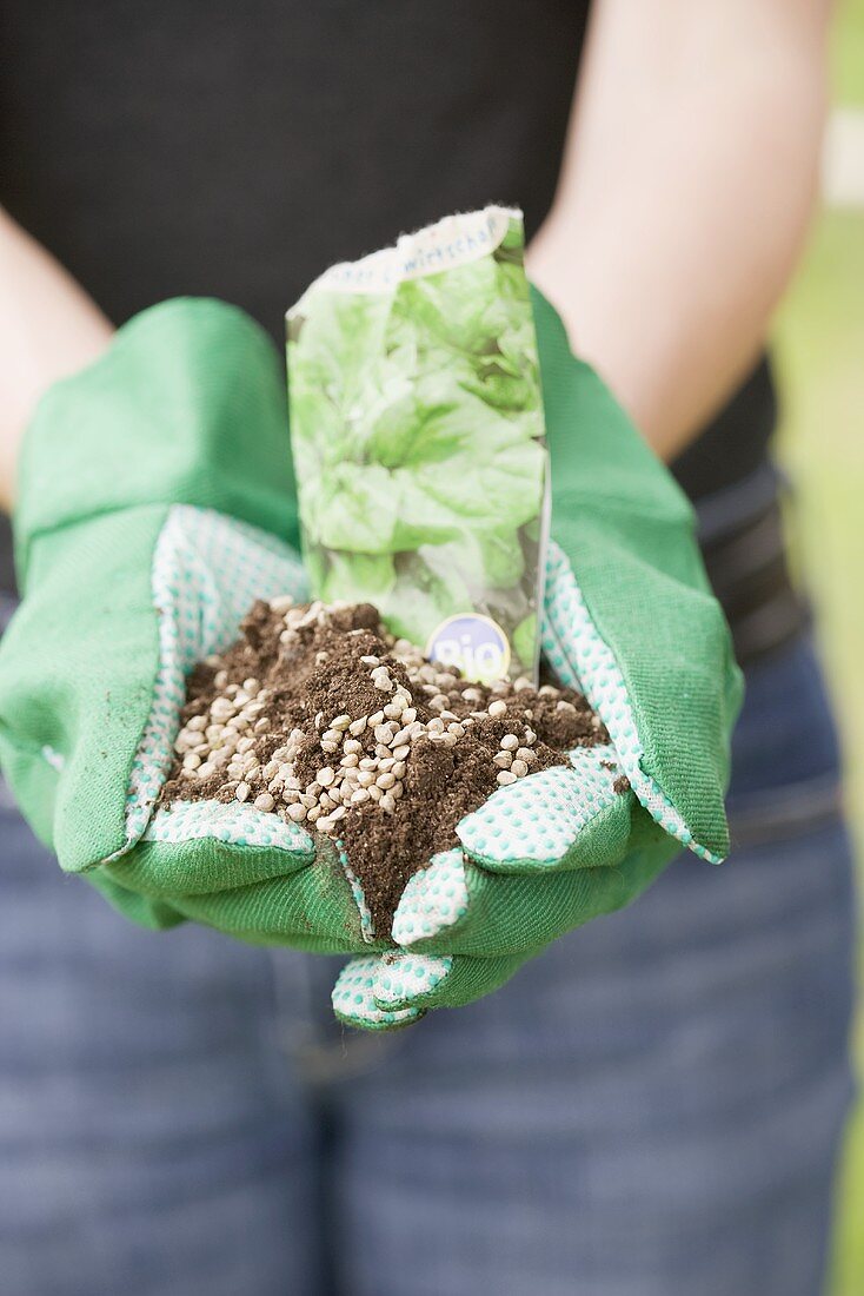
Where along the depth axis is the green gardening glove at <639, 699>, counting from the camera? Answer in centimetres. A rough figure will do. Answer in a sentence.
The distance from the camera to the green gardening glove at <639, 699> is 58 centimetres.
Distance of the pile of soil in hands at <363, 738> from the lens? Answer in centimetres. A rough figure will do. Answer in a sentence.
The pile of soil in hands at <363, 738> is at a depth of 58 centimetres.
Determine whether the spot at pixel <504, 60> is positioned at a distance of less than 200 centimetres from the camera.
yes
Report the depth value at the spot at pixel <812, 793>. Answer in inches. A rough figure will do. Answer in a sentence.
The camera sees the spot at pixel <812, 793> at a depth of 32 inches.
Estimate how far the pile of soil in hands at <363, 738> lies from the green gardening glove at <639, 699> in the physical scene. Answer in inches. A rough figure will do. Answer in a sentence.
A string stretched from the green gardening glove at <639, 699> to the pile of soil in hands at <363, 738> would measure 3 inches.
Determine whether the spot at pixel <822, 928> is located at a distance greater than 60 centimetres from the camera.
yes
